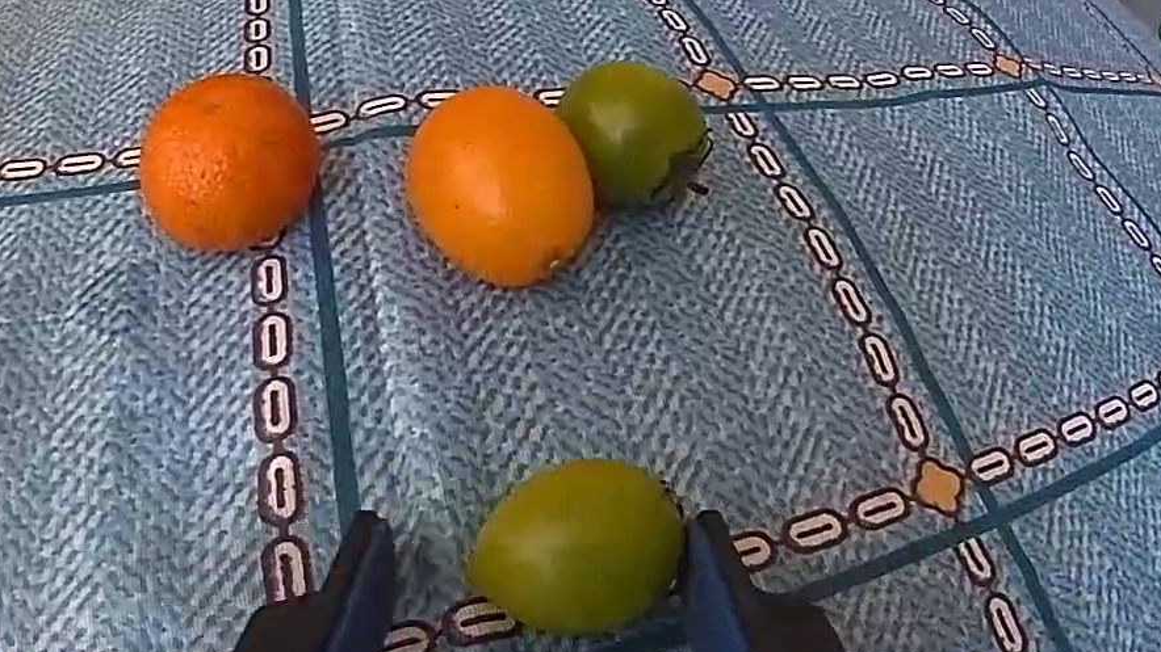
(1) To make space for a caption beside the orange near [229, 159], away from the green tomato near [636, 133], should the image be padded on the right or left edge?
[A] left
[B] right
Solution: A
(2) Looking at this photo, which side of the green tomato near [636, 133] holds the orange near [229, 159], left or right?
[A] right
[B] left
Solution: B
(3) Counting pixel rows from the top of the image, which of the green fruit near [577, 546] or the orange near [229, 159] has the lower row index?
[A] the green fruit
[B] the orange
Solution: B
